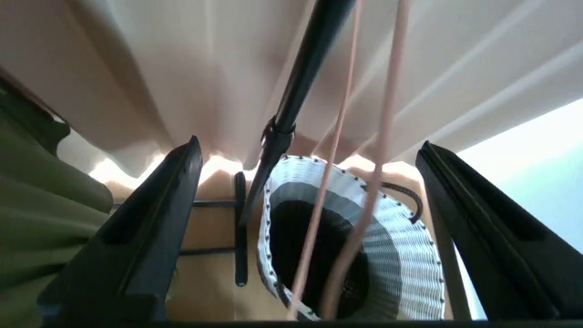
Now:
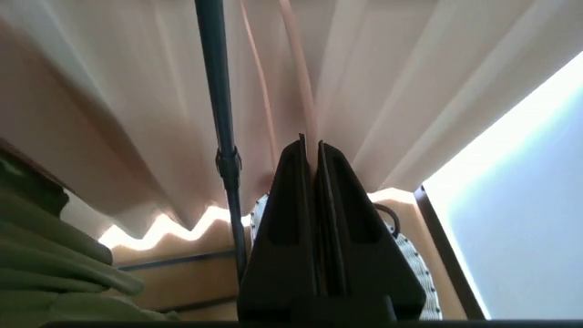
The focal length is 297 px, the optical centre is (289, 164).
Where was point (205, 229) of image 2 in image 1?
[206, 177]
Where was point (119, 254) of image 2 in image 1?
[112, 190]
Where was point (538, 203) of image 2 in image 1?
[559, 210]
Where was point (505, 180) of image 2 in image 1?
[528, 180]
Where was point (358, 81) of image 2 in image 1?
[415, 49]
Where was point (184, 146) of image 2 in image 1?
[201, 90]
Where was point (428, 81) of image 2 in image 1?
[491, 62]
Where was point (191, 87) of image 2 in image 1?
[227, 24]
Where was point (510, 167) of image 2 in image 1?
[539, 167]
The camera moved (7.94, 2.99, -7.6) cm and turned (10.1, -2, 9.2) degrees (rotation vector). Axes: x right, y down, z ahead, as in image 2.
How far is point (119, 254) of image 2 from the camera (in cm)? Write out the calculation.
In image 1: (112, 190)
Lens distortion: small
Corrected for the turn = (112, 190) rotated by (-10.1, 2, -9.2) degrees = (130, 271)
Shift in y = 271 - 254 = 17 px
Pixels from centre = 271 - 164 = 107 px
Depth = (focal length * move down - pixels from centre * move ahead) / shift = (297 * 2.99 - 107 * (-7.6)) / 17 = (888.03 - (-813.2)) / 17 = 1701.23 / 17 = 100.1 cm
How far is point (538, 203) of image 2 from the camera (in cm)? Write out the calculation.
In image 1: (559, 210)
Lens distortion: small
Corrected for the turn = (559, 210) rotated by (-10.1, 2, -9.2) degrees = (596, 219)
Shift in x = 596 - 538 = 58 px
Pixels from centre = 596 - 289 = 307 px
Depth = (focal length * move right - pixels from centre * move ahead) / shift = (297 * 7.94 - 307 * (-7.6)) / 58 = (2358.18 - (-2333.2)) / 58 = 4691.38 / 58 = 80.9 cm
